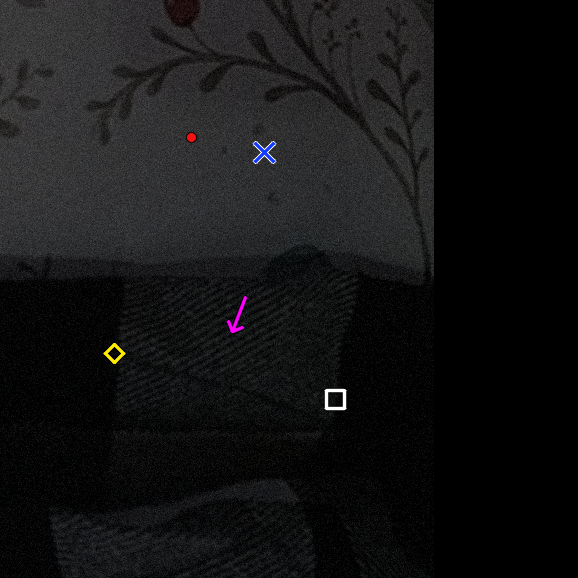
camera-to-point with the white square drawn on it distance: 0.102m
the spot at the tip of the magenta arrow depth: 0.096m
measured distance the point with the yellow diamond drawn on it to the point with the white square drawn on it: 0.038m
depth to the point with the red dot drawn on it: 0.094m
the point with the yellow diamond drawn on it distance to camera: 0.093m
